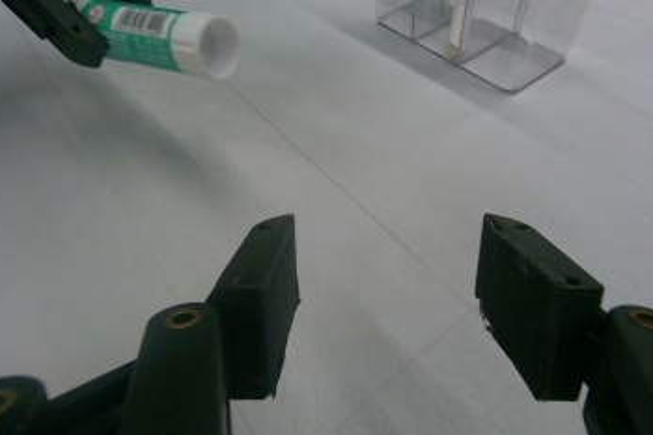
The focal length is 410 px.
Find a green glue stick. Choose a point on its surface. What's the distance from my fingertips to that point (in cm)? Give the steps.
Where the fingertips would meet: at (383, 247), depth ≈ 11.2 cm
Green glue stick: at (166, 40), depth ≈ 16.2 cm
Ahead = object depth - fingertip depth = 16.2 - 11.2 = 5.0 cm
Right of the fingertips ≈ -8.3 cm
Down from the fingertips ≈ -8.0 cm
Distance = sqrt(ahead^2 + right^2 + down^2) = sqrt(5.0^2 + (-8.3)^2 + (-8.0)^2) = 12.6 cm
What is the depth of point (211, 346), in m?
0.061
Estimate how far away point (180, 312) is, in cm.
6.9
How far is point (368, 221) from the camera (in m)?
0.193
